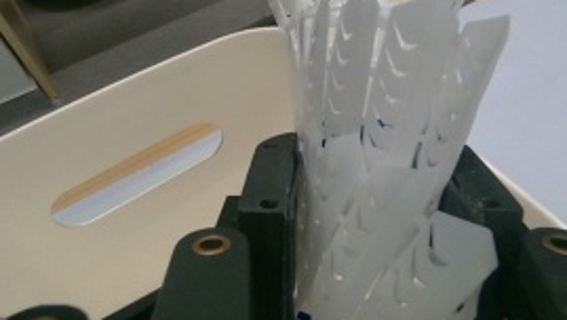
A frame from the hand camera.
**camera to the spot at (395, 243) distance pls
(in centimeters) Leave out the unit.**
7.4

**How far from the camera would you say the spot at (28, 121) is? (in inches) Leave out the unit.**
50.4

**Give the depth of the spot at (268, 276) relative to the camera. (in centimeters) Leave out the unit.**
7.8

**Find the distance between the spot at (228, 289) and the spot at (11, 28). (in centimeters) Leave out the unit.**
136.9

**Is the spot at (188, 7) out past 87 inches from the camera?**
No.

